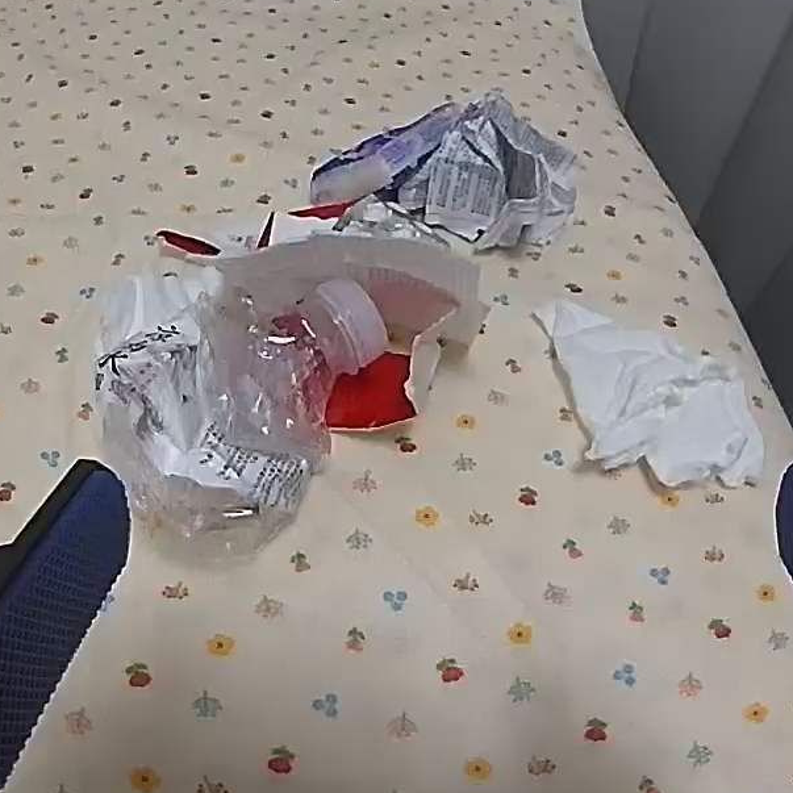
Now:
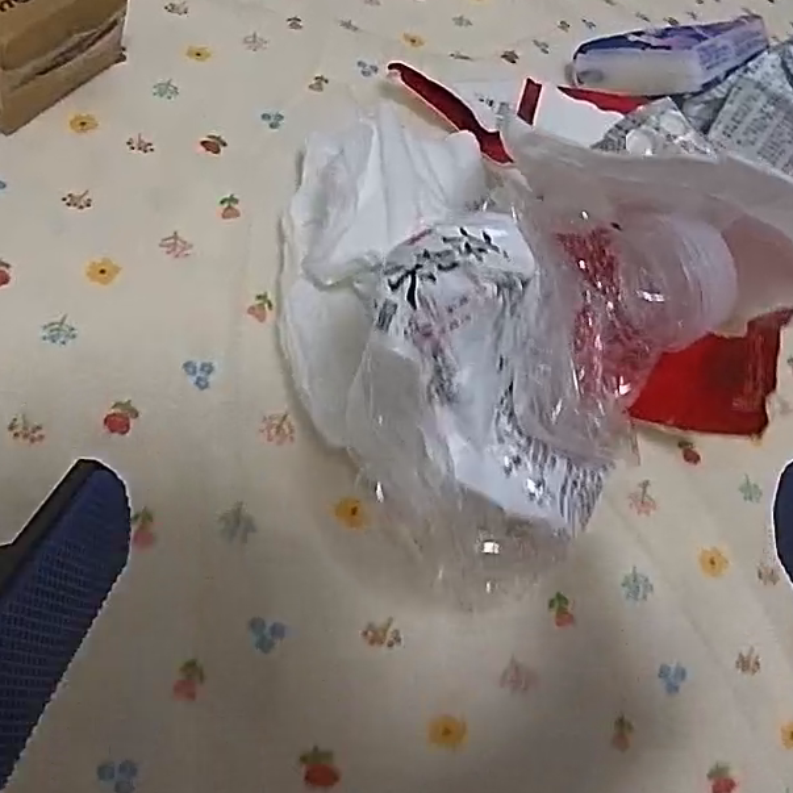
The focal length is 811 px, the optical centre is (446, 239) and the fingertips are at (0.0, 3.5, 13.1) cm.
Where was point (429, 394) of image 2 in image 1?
[144, 425]
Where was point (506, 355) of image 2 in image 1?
[191, 394]
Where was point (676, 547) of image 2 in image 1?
[393, 511]
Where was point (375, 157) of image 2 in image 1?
[139, 299]
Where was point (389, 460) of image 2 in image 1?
[140, 472]
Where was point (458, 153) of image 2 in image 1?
[206, 281]
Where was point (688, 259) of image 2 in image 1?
[333, 309]
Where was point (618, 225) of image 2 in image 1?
[300, 300]
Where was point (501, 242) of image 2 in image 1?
[181, 328]
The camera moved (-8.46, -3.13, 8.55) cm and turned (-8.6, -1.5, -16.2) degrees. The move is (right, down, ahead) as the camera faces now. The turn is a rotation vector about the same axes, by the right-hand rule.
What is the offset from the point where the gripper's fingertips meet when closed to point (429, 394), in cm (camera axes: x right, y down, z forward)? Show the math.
Same point in image 1: (144, 425)
Lens distortion: too large to triangulate
Estimated depth ≈ 13.6 cm
Right of the camera = (x - centre x) · depth / focal length = (429 - 446) · 13.6 / 811 = -0.3 cm
Down from the camera = (y - centre y) · depth / focal length = (394 - 239) · 13.6 / 811 = 2.6 cm
From the fingertips = (right, down, depth) - fingertips = (-0.3, 2.6, 13.6) - (0.0, 3.5, 13.1) = (-0.3, -0.9, 0.5) cm
Between the fingers? maybe
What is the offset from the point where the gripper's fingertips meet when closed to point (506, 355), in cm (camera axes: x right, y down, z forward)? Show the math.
Same point in image 1: (191, 394)
Lens distortion: too large to triangulate
Estimated depth ≈ 14.4 cm
Right of the camera = (x - centre x) · depth / focal length = (506 - 446) · 14.4 / 811 = 1.1 cm
Down from the camera = (y - centre y) · depth / focal length = (355 - 239) · 14.4 / 811 = 2.1 cm
From the fingertips = (right, down, depth) - fingertips = (1.1, 2.1, 14.4) - (0.0, 3.5, 13.1) = (1.1, -1.4, 1.3) cm
Between the fingers? no
